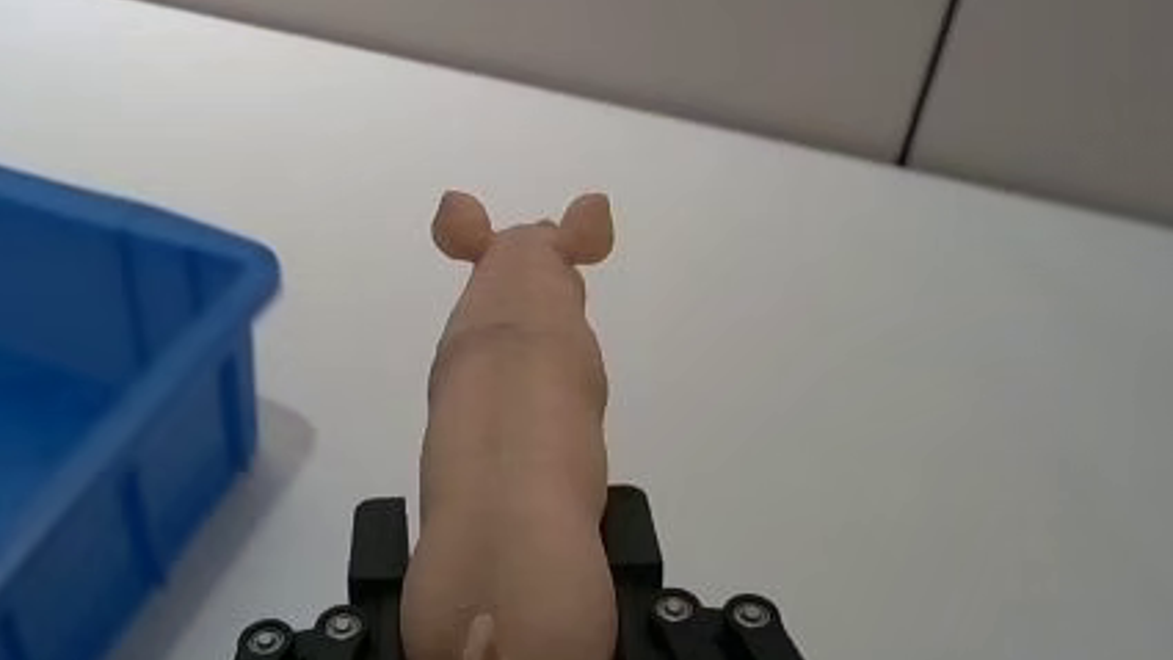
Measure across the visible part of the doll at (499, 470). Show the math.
Actual size ≈ 2.8 cm
Edges: (420, 470), (605, 470)
Size in the image = 605 - 420 = 185 px
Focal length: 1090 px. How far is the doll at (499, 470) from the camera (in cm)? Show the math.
Distance from the camera = focal length * actual size / size in the image = 1090 * 2.8 / 185 = 16.5 cm
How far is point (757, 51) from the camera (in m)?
0.51
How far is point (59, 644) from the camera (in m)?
0.26
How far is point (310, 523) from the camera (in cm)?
32.4
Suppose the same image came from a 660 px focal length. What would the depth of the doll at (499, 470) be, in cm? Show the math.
Distance from the camera = focal length * actual size / size in the image = 660 * 2.8 / 185 = 10.0 cm
